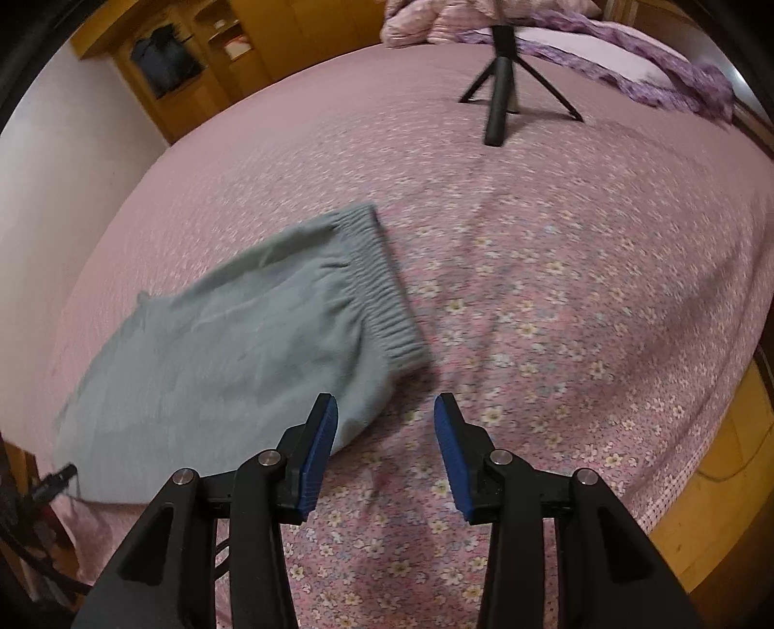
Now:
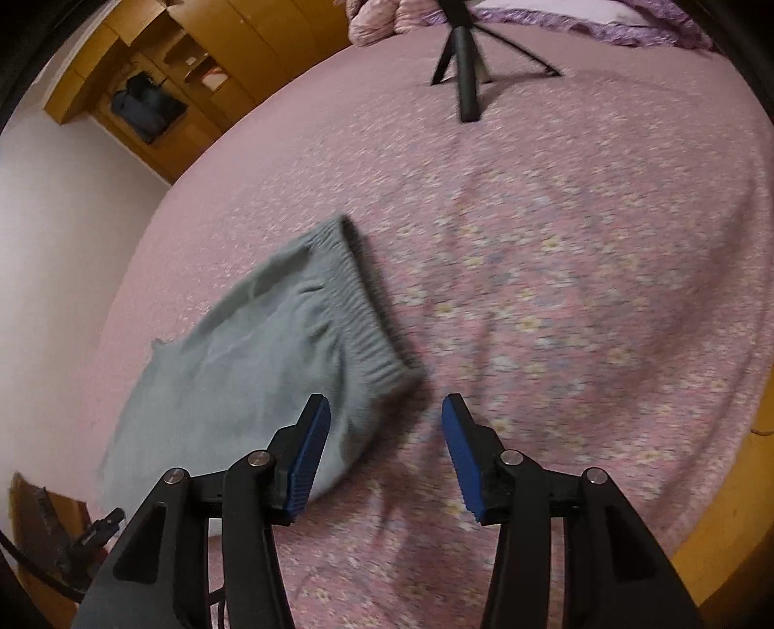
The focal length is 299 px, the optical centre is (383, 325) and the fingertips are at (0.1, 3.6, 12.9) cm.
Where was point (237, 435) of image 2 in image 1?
[226, 399]
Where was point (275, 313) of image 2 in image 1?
[285, 284]
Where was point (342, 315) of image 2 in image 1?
[367, 293]
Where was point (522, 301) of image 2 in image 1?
[523, 310]
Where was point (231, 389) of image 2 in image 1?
[224, 351]
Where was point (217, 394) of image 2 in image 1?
[208, 354]
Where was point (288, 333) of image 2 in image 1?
[302, 303]
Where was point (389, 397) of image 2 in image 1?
[406, 374]
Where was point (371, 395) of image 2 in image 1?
[391, 368]
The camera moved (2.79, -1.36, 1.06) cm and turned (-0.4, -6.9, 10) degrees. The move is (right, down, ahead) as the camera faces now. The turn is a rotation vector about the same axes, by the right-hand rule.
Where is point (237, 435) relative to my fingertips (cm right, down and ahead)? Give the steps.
Match in image 1: (226, 399)
Lens distortion: too large to triangulate
Estimated depth ≈ 18.3 cm
Right of the camera ≈ -10.4 cm
Down from the camera ≈ 7.8 cm
From the fingertips = (right, down, depth) - fingertips = (-10.4, 7.8, 18.3) - (0.1, 3.6, 12.9) = (-10.5, 4.2, 5.4) cm
Is that point where the fingertips would close? no
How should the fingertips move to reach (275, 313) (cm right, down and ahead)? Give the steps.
Match in image 1: (285, 284)
Lens distortion: small
Corrected for the turn = (285, 284) rotated by (0.4, 6.9, -10) degrees = (318, 297)
Parallax in x = 318 - 275 = 43 px
Pixels from centre = 318 - 383 = -65 px
Depth = (focal length × move right - pixels from centre × move ahead) / parallax = (299 × 2.79 - (-65) × 1.06) / 43 = (834.21 - (-68.9)) / 43 = 903.11 / 43 = 21.0 cm
Right of the camera ≈ -7.9 cm
Down from the camera ≈ -0.9 cm
From the fingertips = (right, down, depth) - fingertips = (-7.9, -0.9, 21.0) - (0.1, 3.6, 12.9) = (-8.0, -4.5, 8.1) cm
Is that point where the fingertips would close? no
